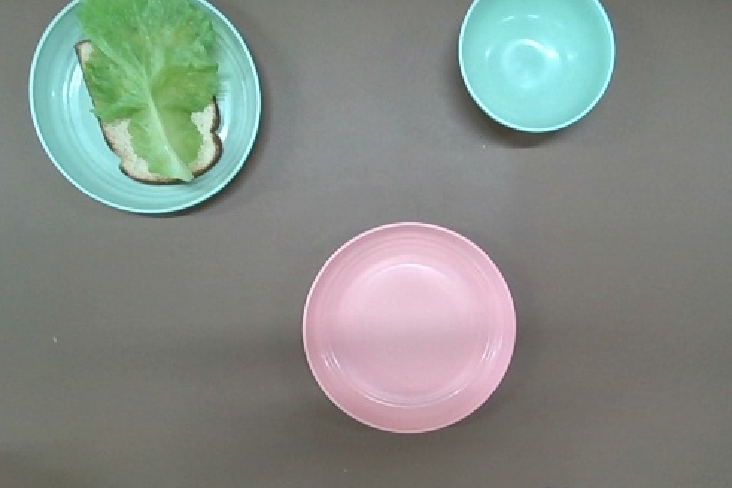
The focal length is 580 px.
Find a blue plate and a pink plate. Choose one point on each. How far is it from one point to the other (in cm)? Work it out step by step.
Blue plate: pixel (60, 105), depth ≈ 51.4 cm
Pink plate: pixel (409, 330), depth ≈ 55.9 cm
Difference across the image ≈ 37.4 cm
Depth difference = 55.9 - 51.4 = 4.5 cm
Total distance = sqrt(difference across the image^2 + depth difference^2) = sqrt(37.4^2 + 4.5^2) = 37.7 cm
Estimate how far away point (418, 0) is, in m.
0.531
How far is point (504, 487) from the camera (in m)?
0.581
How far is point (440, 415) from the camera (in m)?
0.554
